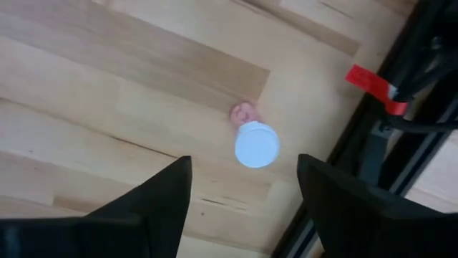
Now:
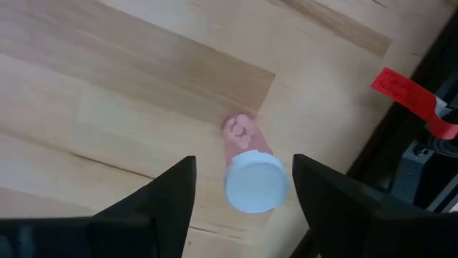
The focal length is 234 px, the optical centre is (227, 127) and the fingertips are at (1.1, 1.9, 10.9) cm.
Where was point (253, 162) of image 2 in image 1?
[255, 129]
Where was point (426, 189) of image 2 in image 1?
[389, 161]
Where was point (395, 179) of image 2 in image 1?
[365, 153]
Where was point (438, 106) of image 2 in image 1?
[390, 90]
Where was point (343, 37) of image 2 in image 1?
[322, 41]
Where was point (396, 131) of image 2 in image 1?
[366, 114]
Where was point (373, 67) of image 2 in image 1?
[346, 64]
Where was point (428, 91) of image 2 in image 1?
[384, 80]
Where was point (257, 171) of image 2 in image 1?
[258, 134]
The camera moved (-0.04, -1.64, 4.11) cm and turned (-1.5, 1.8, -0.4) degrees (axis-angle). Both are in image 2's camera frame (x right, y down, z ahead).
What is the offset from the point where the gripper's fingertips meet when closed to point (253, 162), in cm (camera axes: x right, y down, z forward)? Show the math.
Match in image 1: (255, 129)
Lens distortion: small
Corrected for the turn = (255, 129) rotated by (1.5, -1.8, 0.4) degrees = (248, 123)
Disparity in y = 123 - 162 = -39 px
Pixels from centre = 123 - 127 = -4 px
Depth = (focal length * move down - pixels from centre * move ahead) / disparity = (234 * (-1.64) - (-4) * 4.11) / (-39) = (-383.76 - (-16.44)) / (-39) = -367.32 / (-39) = 9.4 cm
Right of the camera = (x - centre x) * depth / focal length = (253 - 227) * 9.4 / 234 = 1.0 cm
Down from the camera = (y - centre y) * depth / focal length = (162 - 127) * 9.4 / 234 = 1.4 cm
Offset = (right, down, depth) - fingertips = (1.0, 1.4, 9.4) - (1.1, 1.9, 10.9) = (-0.1, -0.5, -1.5) cm
Would the fingertips close on that exact spot? yes
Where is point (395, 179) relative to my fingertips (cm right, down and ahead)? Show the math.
Match in image 1: (365, 153)
Lens distortion: small
Corrected for the turn = (365, 153) rotated by (1.5, -1.8, 0.4) degrees = (355, 147)
Disparity in x = 355 - 395 = -40 px
Pixels from centre = 355 - 227 = 128 px
Depth = (focal length * move right - pixels from centre * move ahead) / disparity = (234 * (-0.04) - 128 * 4.11) / (-40) = (-9.36 - 526.08) / (-40) = -535.44 / (-40) = 13.4 cm
Right of the camera ~ 9.8 cm
Down from the camera ~ 3.0 cm
Offset = (right, down, depth) - fingertips = (9.8, 3.0, 13.4) - (1.1, 1.9, 10.9) = (8.7, 1.1, 2.5) cm
Would the fingertips close on that exact spot? no
